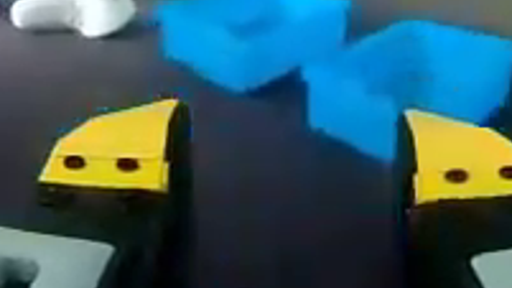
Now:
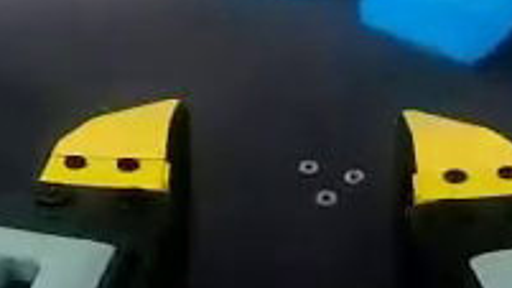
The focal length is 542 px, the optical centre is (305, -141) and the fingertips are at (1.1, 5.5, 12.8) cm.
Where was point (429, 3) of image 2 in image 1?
[383, 113]
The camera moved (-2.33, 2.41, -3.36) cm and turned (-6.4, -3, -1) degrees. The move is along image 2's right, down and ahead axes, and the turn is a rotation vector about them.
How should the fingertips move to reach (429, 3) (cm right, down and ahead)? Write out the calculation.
In image 1: (383, 113)
Lens distortion: too large to triangulate
Estimated depth ≈ 37.7 cm
Right of the camera ≈ 9.0 cm
Down from the camera ≈ 10.5 cm
From the fingertips = (right, down, depth) - fingertips = (9.0, 10.5, 37.7) - (1.1, 5.5, 12.8) = (7.9, 5.0, 24.9) cm
Between the fingers? no
